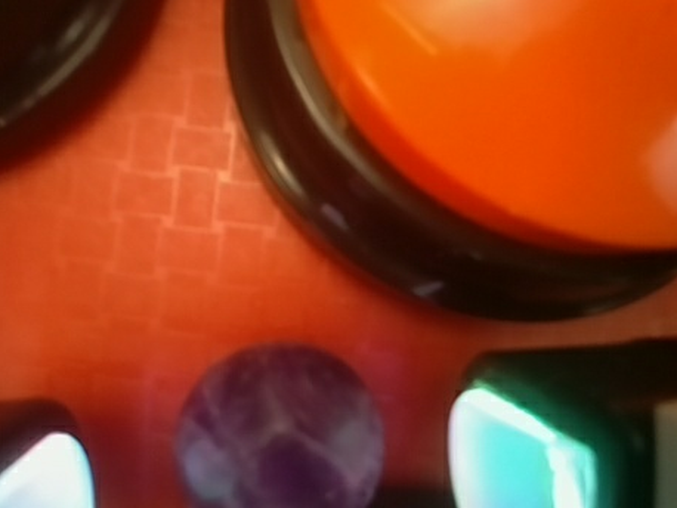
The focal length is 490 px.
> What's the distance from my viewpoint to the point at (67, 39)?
~6.4 cm.
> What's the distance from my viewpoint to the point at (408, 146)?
~5.0 cm.
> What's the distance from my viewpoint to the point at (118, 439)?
~7.2 cm.
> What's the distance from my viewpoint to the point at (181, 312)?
~7.5 cm.
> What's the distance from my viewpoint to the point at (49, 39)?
~6.3 cm.
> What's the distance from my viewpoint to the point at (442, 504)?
~7.7 cm.
